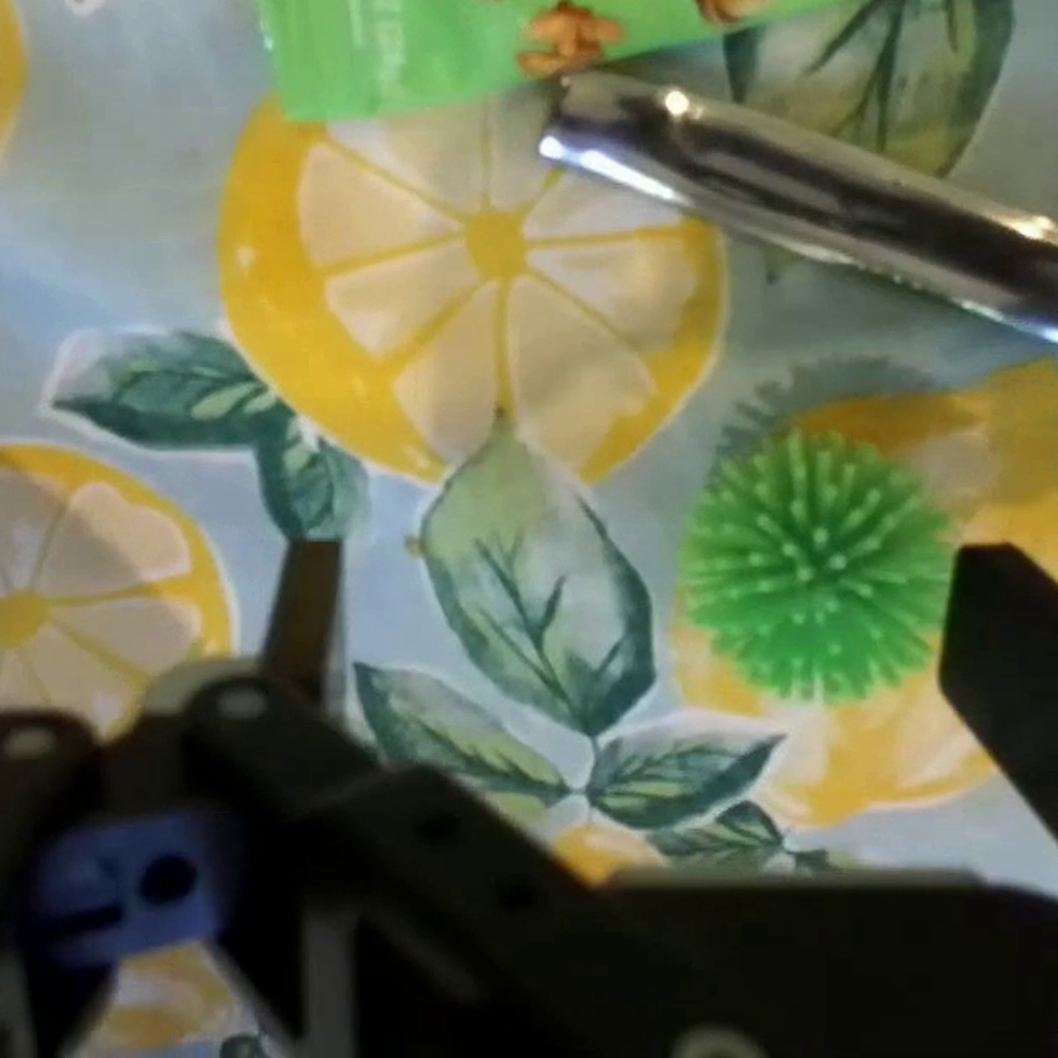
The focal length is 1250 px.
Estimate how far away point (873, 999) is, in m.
0.084
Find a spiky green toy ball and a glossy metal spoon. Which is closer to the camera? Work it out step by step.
Spiky green toy ball: pixel (814, 545), depth ≈ 19.9 cm
Glossy metal spoon: pixel (829, 202), depth ≈ 17.6 cm
Depths: 17.6 < 19.9
Closer to the camera: glossy metal spoon
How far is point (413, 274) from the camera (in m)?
0.195
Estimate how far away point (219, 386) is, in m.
0.210
